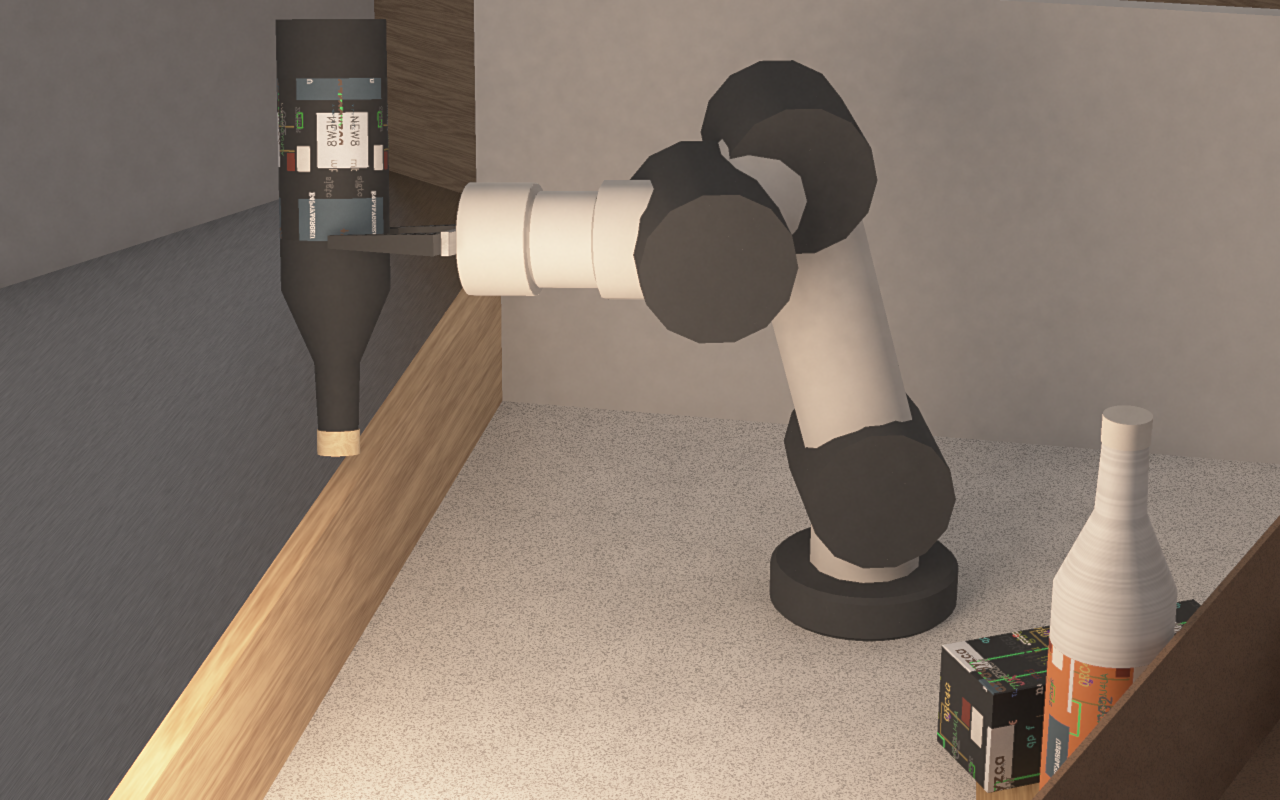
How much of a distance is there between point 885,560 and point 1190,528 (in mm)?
321

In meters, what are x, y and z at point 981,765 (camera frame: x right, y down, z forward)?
(0.225, 0.241, 2.023)

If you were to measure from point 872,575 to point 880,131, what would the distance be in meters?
0.42

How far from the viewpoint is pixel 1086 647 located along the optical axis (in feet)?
6.12

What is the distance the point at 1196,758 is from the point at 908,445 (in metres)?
0.34

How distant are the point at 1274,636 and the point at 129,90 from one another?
3.78 metres

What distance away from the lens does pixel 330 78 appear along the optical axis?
2077 mm

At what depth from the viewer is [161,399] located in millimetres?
4957

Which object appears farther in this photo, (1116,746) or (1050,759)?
(1050,759)

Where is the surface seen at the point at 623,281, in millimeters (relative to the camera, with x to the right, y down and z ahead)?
(-11, -79, 2057)

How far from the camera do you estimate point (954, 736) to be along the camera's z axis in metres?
2.06

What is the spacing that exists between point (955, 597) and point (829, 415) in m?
0.18

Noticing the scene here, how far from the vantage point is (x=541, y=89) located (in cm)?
251.5

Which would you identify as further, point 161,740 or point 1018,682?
point 1018,682

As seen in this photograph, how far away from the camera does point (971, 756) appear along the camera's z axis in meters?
2.04

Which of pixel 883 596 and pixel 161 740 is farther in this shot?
pixel 883 596

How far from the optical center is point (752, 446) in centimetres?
254.4

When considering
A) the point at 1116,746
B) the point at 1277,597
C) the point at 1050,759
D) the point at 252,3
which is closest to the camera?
the point at 1116,746

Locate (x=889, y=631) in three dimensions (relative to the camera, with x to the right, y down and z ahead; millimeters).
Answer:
(180, 167, 2217)

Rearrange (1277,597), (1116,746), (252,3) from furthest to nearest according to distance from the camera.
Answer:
1. (252,3)
2. (1277,597)
3. (1116,746)

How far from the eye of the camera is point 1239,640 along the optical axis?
77.92 inches

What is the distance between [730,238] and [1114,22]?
1.752 ft

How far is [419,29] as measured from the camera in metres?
5.85
